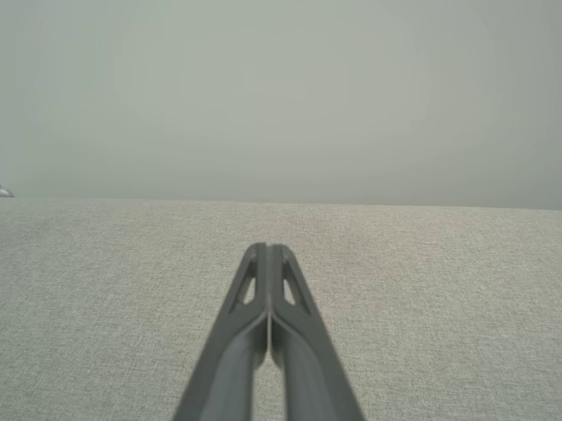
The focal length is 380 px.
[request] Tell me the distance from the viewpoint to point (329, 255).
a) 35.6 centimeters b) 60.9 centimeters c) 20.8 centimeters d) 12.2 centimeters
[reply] a
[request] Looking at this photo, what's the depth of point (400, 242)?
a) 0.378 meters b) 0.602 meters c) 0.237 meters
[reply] a
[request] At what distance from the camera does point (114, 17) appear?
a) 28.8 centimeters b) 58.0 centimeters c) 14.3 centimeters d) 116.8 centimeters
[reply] b
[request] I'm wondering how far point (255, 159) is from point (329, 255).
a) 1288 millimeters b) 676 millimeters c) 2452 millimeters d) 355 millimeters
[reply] d
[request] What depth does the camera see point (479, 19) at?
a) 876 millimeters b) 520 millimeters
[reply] b
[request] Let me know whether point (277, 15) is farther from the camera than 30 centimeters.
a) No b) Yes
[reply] b
